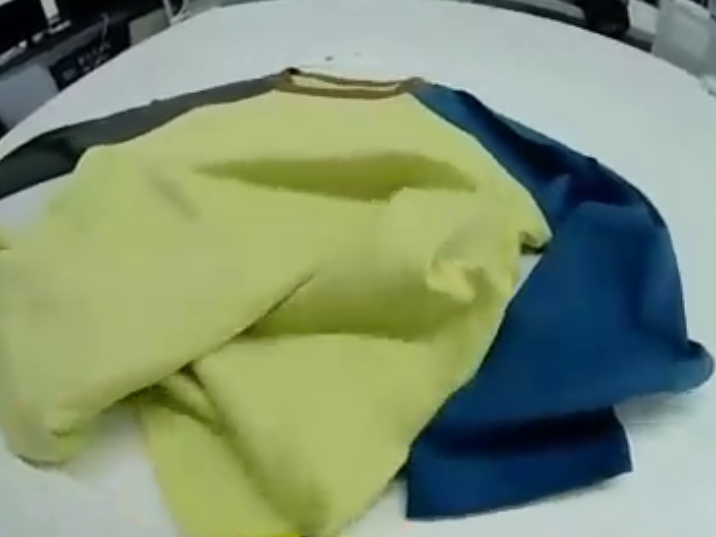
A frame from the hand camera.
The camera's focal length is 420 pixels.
> From where this photo was taken, how far away is point (323,500)? Use millimeters. Return JSON.
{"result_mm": 108}
> Can you see whether point (368,24) or point (50,252) is farther from the camera? Return JSON.
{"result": "point (368,24)"}
> So how far away from us is point (646,290) in this picture? Use millimeters. Return JSON.
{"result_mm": 166}
> I need to know: is point (99,97) over 690 millimeters from the camera? Return JSON.
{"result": false}
> Tell me if point (292,526) is nearer to the camera than 200 millimeters. Return JSON.
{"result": true}
> Estimate, in the real 3D scene, the distance from point (646,290) to point (323,500). Use millimeters. Return JSON.
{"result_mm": 172}
> Give me the depth of point (536,61). Use millimeters. Return JSON.
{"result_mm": 455}
> Between point (50,252) and point (368,24), what's the distance? Use millimeters. Return JSON.
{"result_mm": 562}
